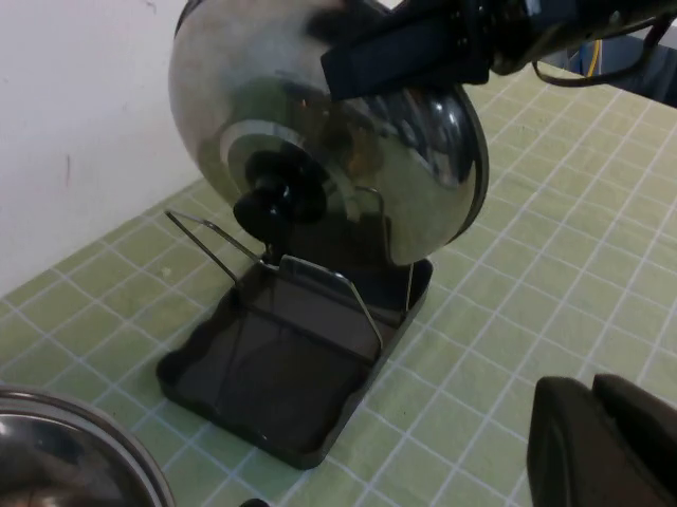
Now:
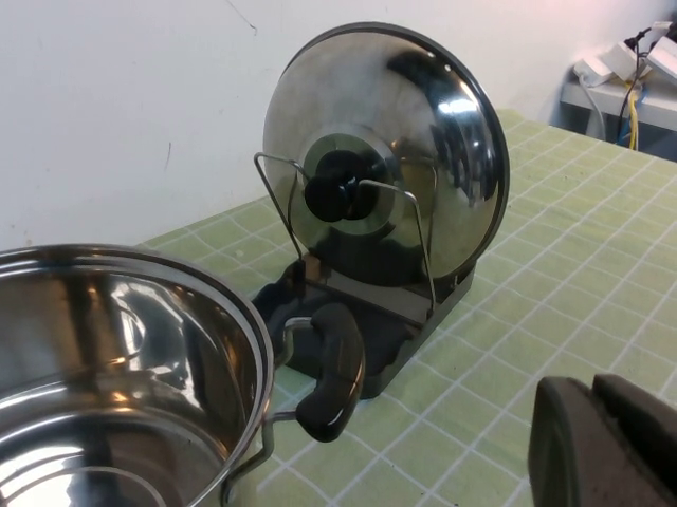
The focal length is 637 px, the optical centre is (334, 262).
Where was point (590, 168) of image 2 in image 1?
[549, 112]
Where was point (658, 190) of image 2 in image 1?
[621, 138]
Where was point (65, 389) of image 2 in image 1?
out of view
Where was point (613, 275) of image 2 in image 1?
[571, 266]
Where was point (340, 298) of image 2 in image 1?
[280, 326]
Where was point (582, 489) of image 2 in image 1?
on the gripper
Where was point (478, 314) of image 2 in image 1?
[429, 334]
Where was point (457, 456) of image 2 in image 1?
out of view
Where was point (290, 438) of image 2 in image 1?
out of view
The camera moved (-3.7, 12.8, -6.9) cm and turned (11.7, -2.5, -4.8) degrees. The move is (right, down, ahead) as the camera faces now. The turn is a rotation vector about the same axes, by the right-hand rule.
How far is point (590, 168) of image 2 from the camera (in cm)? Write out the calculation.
In image 1: (549, 112)
Lens distortion: small
With the camera's turn undone = (549, 112) rotated by (-11.7, 2.5, 4.8) degrees = (581, 263)
Parallax in y = 263 - 168 = 95 px
Pixels from centre = 263 - 262 = 1 px
Depth = (focal length · move down - pixels from centre · move ahead) / parallax = (637 · 12.8 - 1 · (-6.9)) / 95 = (8153.6 - (-6.9)) / 95 = 8160.5 / 95 = 85.9 cm
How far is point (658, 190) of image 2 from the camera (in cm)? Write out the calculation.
In image 1: (621, 138)
Lens distortion: small
With the camera's turn undone = (621, 138) rotated by (-11.7, 2.5, 4.8) degrees = (655, 294)
Parallax in y = 294 - 190 = 104 px
Pixels from centre = 294 - 262 = 32 px
Depth = (focal length · move down - pixels from centre · move ahead) / parallax = (637 · 12.8 - 32 · (-6.9)) / 104 = (8153.6 - (-220.8)) / 104 = 8374.4 / 104 = 80.5 cm
